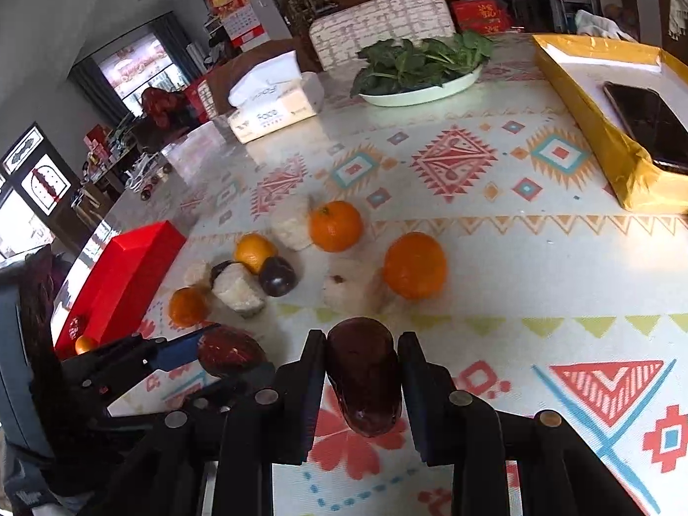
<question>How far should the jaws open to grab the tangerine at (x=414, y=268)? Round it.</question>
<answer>3 cm</answer>
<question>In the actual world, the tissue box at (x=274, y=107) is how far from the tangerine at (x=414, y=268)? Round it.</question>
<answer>38 cm</answer>
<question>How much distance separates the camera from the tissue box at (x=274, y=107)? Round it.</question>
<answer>40 cm</answer>
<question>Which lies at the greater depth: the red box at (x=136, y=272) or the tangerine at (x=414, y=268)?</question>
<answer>the red box</answer>
